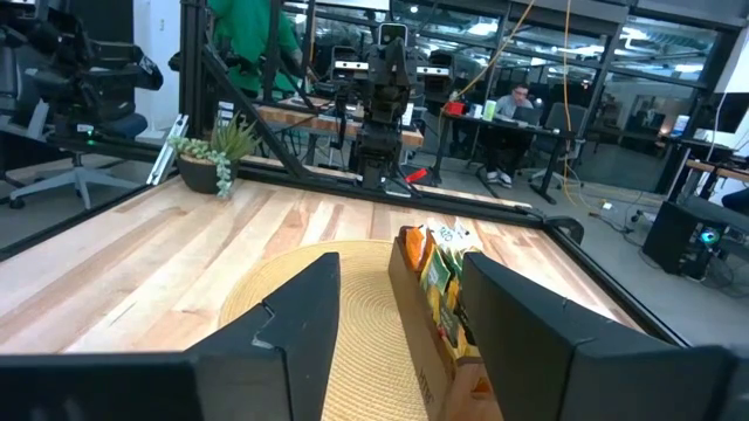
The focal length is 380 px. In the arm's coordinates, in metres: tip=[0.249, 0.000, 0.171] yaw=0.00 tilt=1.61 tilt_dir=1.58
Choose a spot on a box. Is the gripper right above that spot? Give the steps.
Box: at (453, 379)
Going straight down, the gripper lands: below the picture
Offset right in the picture ≈ 0.066 m
Offset up in the picture ≈ 0.115 m
Picture right, in the arm's axes = (cos(yaw), sin(yaw)) = (cos(0.00), sin(0.00)) = (1.000, 0.000)
Picture up, in the arm's axes = (-sin(yaw), cos(yaw)) = (0.000, 1.000)
Move = offset right × picture right + offset up × picture up = 0.066 × (1.000, 0.000) + 0.115 × (0.000, 1.000) = (0.066, 0.115) m
Goal = tip + move = (0.249, 0.000) + (0.066, 0.115) = (0.315, 0.115) m
Distance to move = √(0.066² + 0.115²) = 0.133 m
Lined up (within 0.02 m)? 0.133 ≥ 0.02, so no
